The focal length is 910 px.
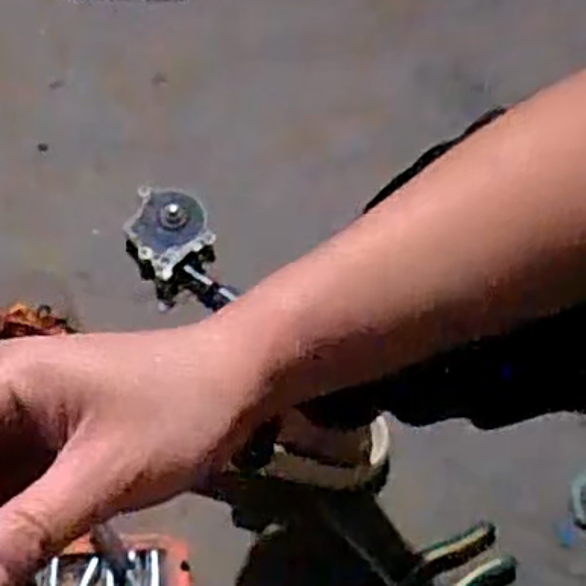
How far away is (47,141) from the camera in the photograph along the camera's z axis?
0.98 meters

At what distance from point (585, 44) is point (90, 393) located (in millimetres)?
1033

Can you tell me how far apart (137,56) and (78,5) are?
0.354 ft

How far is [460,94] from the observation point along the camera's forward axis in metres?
1.12

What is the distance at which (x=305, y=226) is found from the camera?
99.4 cm

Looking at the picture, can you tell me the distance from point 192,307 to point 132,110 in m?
0.25

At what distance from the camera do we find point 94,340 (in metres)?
0.29

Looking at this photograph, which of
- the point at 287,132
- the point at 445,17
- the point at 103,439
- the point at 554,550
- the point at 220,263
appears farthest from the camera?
the point at 445,17

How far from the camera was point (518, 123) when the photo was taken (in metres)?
0.38

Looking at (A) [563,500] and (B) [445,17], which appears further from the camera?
(B) [445,17]

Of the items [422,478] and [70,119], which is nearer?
[422,478]

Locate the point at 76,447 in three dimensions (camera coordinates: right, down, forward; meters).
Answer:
(-0.065, 0.046, 0.265)

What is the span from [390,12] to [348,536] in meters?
0.66

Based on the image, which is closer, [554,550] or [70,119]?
[554,550]

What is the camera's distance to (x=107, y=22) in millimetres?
1072

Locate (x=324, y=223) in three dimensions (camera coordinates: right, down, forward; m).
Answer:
(0.031, -0.075, 1.001)

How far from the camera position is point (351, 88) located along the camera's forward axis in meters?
1.10

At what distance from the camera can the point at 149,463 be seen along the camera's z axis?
0.27 meters

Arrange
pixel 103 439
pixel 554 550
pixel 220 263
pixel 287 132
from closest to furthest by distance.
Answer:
1. pixel 103 439
2. pixel 554 550
3. pixel 220 263
4. pixel 287 132

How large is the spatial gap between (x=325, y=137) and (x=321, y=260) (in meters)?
0.75

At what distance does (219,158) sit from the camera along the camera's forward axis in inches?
40.29

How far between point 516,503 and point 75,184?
555 millimetres

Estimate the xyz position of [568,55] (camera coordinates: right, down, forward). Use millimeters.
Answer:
(334, -293, 1166)
